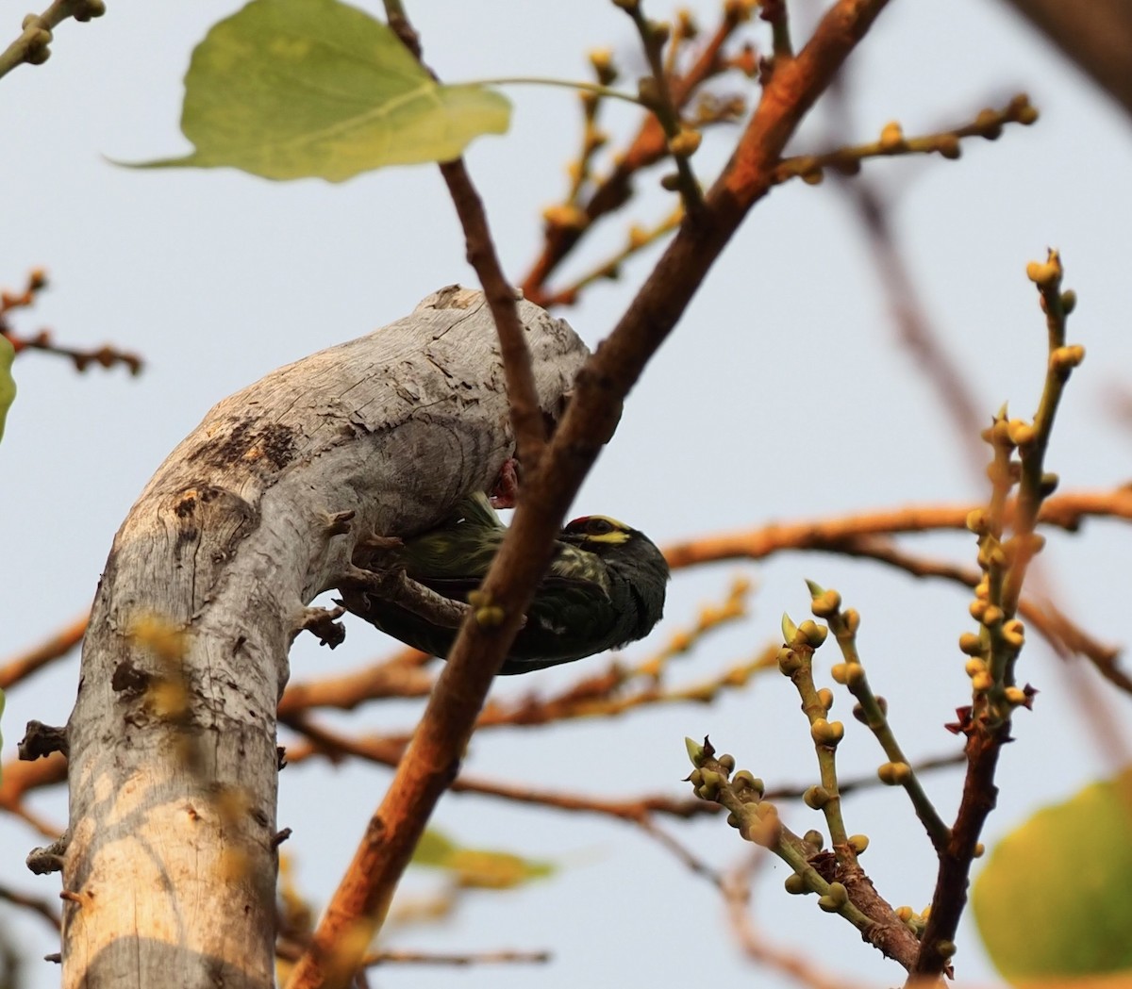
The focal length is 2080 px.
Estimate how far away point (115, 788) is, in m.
0.88
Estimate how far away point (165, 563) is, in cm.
97.8
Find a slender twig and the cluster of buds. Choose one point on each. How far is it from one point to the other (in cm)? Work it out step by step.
Slender twig: pixel (996, 614), depth ≈ 72.2 cm
Cluster of buds: pixel (734, 793), depth ≈ 88.1 cm
Offset across the image ≈ 11.6 cm
Depth offset = 88.1 - 72.2 = 15.9 cm
Total distance = √(offset across the image² + depth offset²) = √(11.6² + 15.9²) = 19.7 cm
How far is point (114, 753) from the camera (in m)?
0.89
